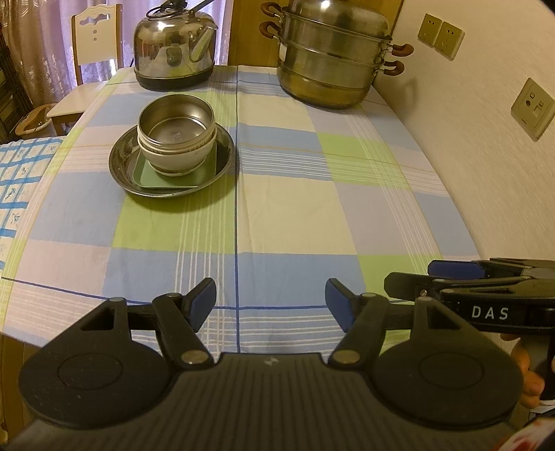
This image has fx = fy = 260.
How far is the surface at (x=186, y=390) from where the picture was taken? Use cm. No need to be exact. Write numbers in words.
Five centimetres.
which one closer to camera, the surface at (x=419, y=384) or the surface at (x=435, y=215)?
The surface at (x=419, y=384).
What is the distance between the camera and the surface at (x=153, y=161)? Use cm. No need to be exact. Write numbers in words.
Thirty-five centimetres.
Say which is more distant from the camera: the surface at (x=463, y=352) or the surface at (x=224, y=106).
The surface at (x=224, y=106).
